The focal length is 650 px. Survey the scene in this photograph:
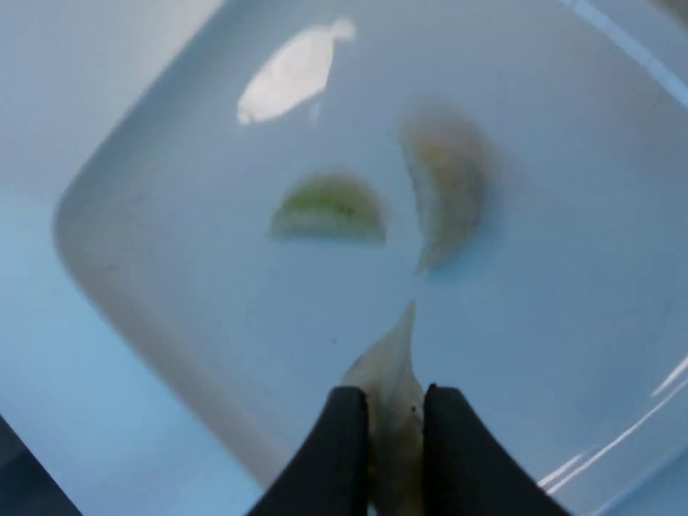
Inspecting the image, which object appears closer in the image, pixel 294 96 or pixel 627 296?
pixel 627 296

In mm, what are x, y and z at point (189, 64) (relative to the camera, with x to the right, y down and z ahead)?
(-69, -86, 296)

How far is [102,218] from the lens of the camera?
30.4cm

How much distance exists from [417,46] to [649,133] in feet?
0.319

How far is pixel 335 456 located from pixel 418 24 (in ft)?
0.718

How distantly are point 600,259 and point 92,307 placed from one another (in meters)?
0.224

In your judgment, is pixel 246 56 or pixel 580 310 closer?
pixel 580 310

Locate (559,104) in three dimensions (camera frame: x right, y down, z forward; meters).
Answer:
(0.084, -0.059, 0.251)

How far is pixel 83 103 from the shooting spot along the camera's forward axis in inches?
12.25

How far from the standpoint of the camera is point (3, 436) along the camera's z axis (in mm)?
343

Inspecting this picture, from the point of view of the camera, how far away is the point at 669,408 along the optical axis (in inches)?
9.23

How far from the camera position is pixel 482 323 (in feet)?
0.846

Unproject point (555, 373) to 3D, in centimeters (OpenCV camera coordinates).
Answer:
(8.2, 4.5, 24.9)

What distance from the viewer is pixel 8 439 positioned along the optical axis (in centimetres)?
34.2

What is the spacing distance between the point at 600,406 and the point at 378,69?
16.2 centimetres

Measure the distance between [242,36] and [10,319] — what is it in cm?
17.4

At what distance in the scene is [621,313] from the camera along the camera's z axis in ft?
0.797

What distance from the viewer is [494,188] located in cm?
25.8

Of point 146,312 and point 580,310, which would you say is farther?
point 146,312

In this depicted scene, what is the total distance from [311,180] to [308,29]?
0.212 ft

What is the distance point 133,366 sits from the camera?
302 mm
